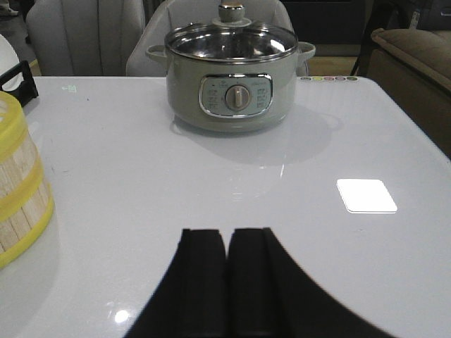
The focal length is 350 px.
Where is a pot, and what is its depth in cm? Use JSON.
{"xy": [230, 67], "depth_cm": 53.8}
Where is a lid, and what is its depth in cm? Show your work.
Pixel: (232, 40)
Edges: (171, 31), (297, 36)
Apparent size = √((297 - 171)² + (36 - 31)²) = 126 px
True size ≈ 23.2 cm
Depth = focal length × true size / apparent size = 350 × 23.2 / 126 = 64.4 cm
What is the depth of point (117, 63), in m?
1.462
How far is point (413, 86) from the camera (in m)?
1.343
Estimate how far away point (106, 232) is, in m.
0.429
